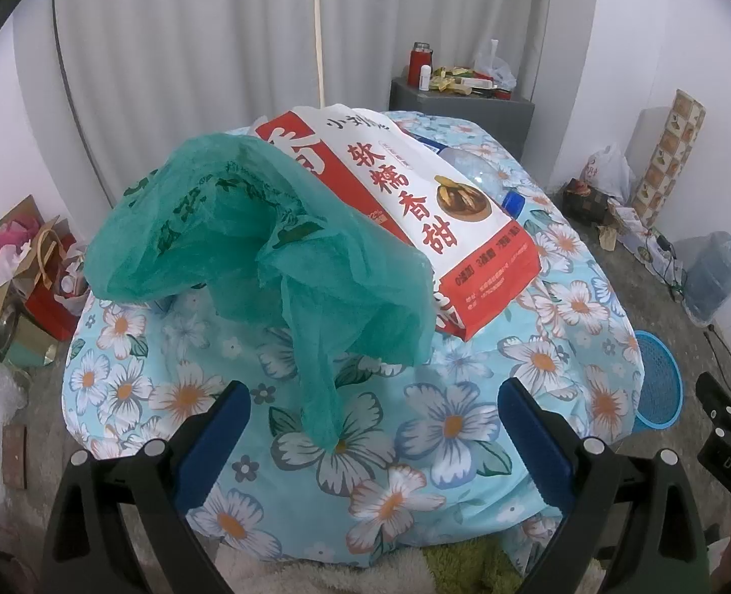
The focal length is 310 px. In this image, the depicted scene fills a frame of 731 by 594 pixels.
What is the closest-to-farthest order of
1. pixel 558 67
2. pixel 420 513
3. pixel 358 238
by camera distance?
pixel 358 238, pixel 420 513, pixel 558 67

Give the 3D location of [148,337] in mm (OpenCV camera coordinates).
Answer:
(-193, 35, 224)

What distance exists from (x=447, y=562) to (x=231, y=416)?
18.5 cm

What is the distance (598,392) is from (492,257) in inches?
5.82

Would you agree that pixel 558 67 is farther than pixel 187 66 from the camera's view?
Yes

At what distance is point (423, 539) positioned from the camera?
0.523ft

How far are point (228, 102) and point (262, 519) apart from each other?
4.176 ft

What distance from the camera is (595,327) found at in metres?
0.235

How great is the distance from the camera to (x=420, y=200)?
188 mm

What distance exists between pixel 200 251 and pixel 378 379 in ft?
0.443

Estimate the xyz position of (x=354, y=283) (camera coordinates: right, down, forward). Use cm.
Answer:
(-0.5, -0.5, 12.7)

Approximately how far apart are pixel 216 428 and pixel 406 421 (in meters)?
0.121

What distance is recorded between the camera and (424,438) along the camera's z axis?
16.5cm

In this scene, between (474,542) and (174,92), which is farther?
(174,92)

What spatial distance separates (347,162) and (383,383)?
145 mm

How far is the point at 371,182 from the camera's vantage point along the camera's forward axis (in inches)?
7.23

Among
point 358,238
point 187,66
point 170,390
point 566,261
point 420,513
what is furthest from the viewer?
point 187,66

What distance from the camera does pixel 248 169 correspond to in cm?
14.6

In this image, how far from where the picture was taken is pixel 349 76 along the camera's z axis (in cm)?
95.5

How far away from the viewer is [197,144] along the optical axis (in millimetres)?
145

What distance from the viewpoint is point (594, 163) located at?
108.5cm

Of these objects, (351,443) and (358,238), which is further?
(351,443)

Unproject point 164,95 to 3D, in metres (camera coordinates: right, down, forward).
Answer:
(-0.778, -0.769, 0.807)
